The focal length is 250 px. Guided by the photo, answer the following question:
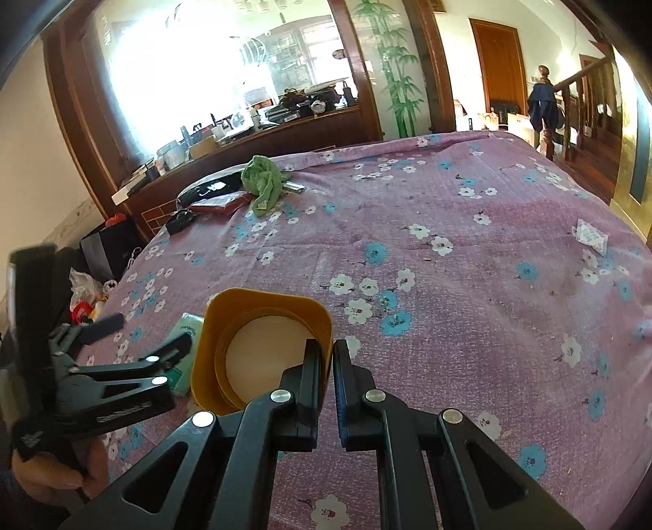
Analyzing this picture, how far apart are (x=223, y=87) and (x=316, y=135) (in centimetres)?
47.2

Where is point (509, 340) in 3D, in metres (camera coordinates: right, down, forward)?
(0.135, 0.042, 0.139)

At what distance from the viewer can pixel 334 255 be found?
0.852 ft

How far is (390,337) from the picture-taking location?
0.17m

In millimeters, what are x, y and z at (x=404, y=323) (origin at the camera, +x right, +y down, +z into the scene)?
(62, 32, 179)

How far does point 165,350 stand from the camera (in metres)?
0.15

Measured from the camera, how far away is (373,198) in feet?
1.08

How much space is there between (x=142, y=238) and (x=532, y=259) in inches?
59.52

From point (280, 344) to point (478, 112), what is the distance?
4.50 metres

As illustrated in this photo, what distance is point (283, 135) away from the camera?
0.66m

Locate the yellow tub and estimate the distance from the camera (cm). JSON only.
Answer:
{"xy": [261, 347], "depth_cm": 11.2}

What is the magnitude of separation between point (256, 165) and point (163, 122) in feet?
2.94

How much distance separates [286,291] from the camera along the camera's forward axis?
24.1cm

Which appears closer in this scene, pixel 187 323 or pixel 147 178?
pixel 187 323

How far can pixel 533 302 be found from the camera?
0.493 ft

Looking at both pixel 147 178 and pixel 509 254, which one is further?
pixel 147 178

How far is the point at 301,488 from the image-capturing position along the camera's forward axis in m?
0.11

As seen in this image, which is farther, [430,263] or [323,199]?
[323,199]
